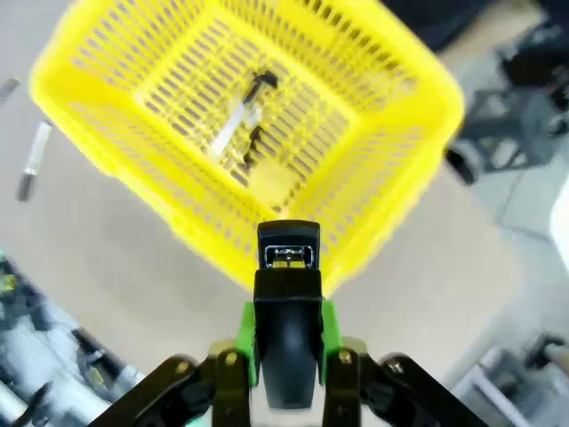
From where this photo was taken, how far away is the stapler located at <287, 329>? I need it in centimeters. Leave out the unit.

11.9

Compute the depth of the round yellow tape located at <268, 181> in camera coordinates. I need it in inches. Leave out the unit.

17.2

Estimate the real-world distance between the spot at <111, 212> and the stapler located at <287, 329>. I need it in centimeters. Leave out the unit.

41.0

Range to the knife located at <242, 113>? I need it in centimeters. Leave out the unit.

41.7

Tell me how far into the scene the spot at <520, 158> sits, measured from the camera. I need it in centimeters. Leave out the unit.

127.0

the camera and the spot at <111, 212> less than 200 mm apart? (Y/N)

N.

